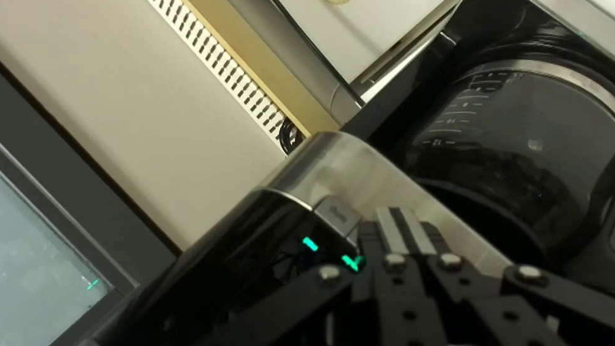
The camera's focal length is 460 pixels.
Q1. How far back from the lens is the grey labelled key at x=338, y=212 (centimetres)? Roughly is fine. Just the number.
A1. 18

Q2. The spot at pixel x=362, y=158 vs the spot at pixel x=262, y=81: is the first one nearer the camera?
A2. yes

Q3. How far does the grey labelled key at x=338, y=212 sit from the spot at pixel x=128, y=101 (centimetres)? Roughly is fine. Just the number.
A3. 44

Q4. How far does the spot at pixel x=262, y=61 lie from the point of view of this shot (centimetres)? Roughly is fine. Just the number.
A4. 60

Q5. Is it the spot at pixel x=128, y=101 or the spot at pixel x=556, y=102 that's farther from the camera?
A5. spot at pixel x=128, y=101

Q6. Work out which of the spot at pixel x=330, y=206 and the spot at pixel x=507, y=209 is closer to the camera.
A6. spot at pixel x=330, y=206

